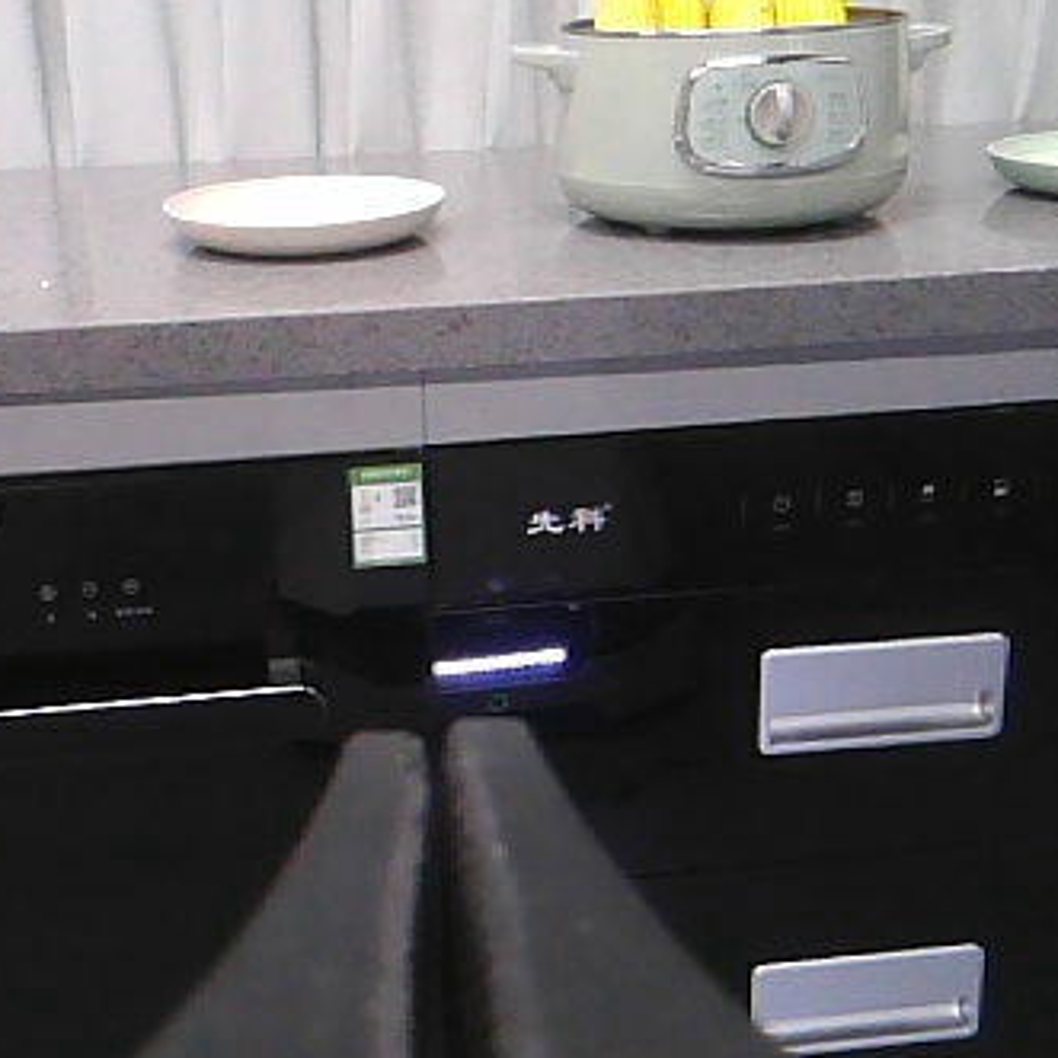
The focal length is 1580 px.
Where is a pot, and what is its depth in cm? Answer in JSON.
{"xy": [698, 126], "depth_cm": 101.0}
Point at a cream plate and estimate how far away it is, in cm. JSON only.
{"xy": [279, 231], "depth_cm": 102.5}
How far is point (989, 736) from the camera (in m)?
1.061
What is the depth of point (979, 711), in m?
1.054
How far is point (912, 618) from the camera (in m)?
1.026
